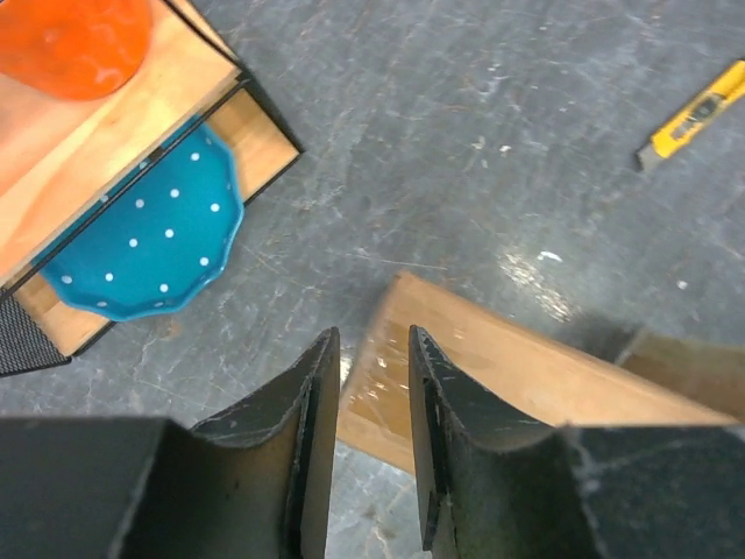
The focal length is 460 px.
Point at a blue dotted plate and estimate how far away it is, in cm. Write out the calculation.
Pixel: (156, 247)
Edges: (88, 310), (235, 175)
Span in the image = √((235 − 88)² + (310 − 175)²) = 200 px
Actual span ≈ 17.2 cm
Distance from the camera = focal length × actual span / span in the image = 460 × 17.2 / 200 = 39.6 cm
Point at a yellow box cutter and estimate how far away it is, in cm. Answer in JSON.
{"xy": [660, 150], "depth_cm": 40.7}
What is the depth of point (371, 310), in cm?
42.1
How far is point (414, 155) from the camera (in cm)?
42.1
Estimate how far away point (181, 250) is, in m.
0.401
